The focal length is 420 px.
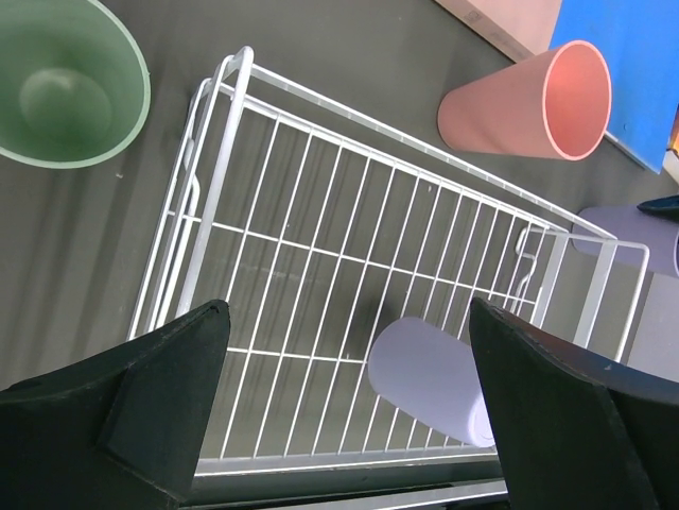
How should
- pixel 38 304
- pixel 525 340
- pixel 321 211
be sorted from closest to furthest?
pixel 525 340 → pixel 38 304 → pixel 321 211

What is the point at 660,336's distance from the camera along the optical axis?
2.254ft

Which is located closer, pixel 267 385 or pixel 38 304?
pixel 38 304

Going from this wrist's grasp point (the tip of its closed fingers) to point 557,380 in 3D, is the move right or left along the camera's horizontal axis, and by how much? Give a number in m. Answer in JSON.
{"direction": "right", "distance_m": 0.043}

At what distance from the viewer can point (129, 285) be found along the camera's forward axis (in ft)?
0.967

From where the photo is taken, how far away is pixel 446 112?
15.56 inches

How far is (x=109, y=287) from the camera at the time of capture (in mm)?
288

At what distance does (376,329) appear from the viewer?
41.0 centimetres

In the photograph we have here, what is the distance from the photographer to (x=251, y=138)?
1.053 ft

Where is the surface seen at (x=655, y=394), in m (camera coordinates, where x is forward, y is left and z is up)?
(0.066, -0.050, -0.022)

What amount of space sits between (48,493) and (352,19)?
37.1cm

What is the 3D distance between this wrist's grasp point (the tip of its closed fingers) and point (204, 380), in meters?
0.053

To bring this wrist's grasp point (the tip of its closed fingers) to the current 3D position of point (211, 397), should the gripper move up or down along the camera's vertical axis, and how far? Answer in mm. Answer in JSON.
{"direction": "down", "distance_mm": 26}

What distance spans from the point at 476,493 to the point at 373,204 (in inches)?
10.81

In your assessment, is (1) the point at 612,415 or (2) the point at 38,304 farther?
(2) the point at 38,304

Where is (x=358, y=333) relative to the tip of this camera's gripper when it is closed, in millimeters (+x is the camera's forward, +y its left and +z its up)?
(251, -12, -55)

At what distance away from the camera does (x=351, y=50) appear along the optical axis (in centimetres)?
35.0

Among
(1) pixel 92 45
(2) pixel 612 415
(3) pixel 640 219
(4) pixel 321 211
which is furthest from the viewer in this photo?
(3) pixel 640 219

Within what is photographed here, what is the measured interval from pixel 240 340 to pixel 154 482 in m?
0.253

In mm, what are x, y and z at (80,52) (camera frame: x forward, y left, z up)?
(240, 155, 119)

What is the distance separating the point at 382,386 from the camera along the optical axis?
0.341 metres

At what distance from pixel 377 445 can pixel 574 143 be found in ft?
1.136

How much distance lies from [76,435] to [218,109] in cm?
27.8

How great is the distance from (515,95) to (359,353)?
0.263m

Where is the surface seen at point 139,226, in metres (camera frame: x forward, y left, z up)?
(0.292, 0.145, 0.020)

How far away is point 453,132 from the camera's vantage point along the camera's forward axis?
394mm

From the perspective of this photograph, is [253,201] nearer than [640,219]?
Yes
